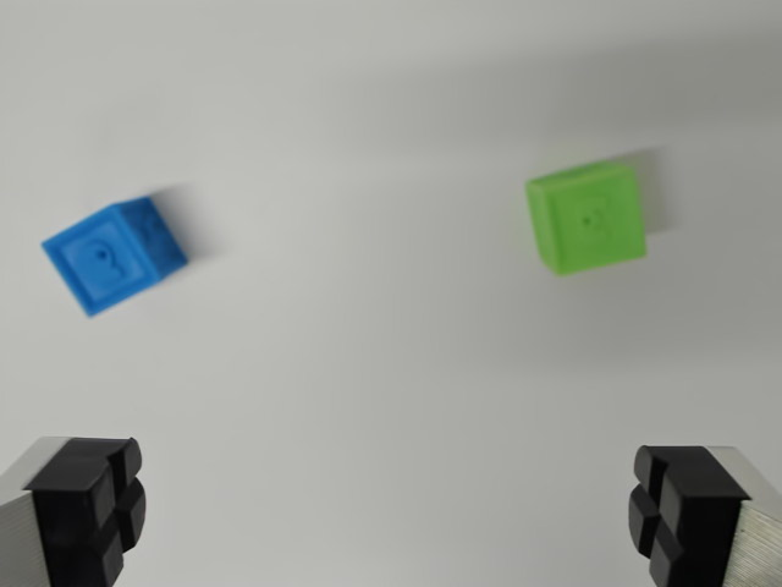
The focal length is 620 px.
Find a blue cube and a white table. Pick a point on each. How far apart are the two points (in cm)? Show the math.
Blue cube: at (114, 254), depth ≈ 38.3 cm
White table: at (367, 367), depth ≈ 44.9 cm
Gap across the image ≈ 17.0 cm
Depth gap = 44.9 − 38.3 = 6.6 cm
Total distance = √(gap across the image² + depth gap²) = √(17.0² + 6.6²) = 18.2 cm
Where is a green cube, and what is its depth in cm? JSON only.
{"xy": [587, 218], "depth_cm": 37.0}
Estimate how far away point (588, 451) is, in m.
0.460
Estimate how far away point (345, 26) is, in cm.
39.4
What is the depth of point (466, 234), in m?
0.424
